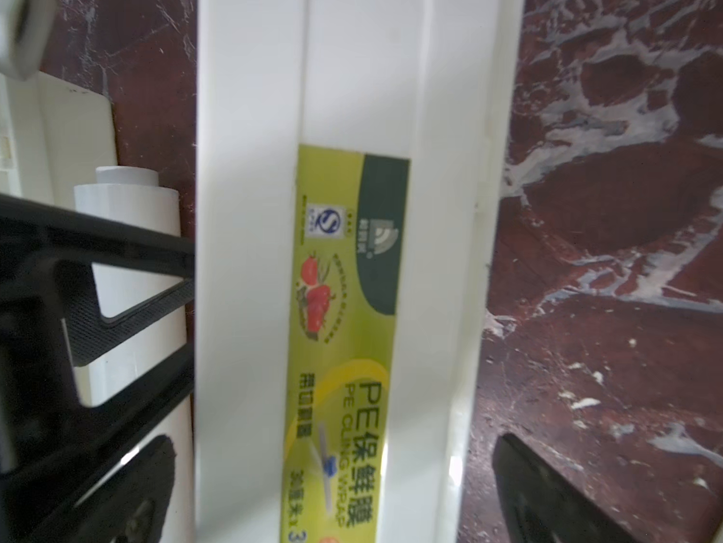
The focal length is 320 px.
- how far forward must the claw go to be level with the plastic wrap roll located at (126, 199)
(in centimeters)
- Roughly 15.0 cm
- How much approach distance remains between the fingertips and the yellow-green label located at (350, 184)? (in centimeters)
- Roughly 1.3 cm
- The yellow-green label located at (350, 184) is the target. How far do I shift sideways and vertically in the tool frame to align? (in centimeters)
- Right: 0.4 cm and up: 7.0 cm
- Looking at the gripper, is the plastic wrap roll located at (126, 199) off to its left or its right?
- Left
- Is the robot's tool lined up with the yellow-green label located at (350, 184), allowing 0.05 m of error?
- No
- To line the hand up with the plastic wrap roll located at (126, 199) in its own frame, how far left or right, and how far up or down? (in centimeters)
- Left: 14.0 cm and up: 2.8 cm
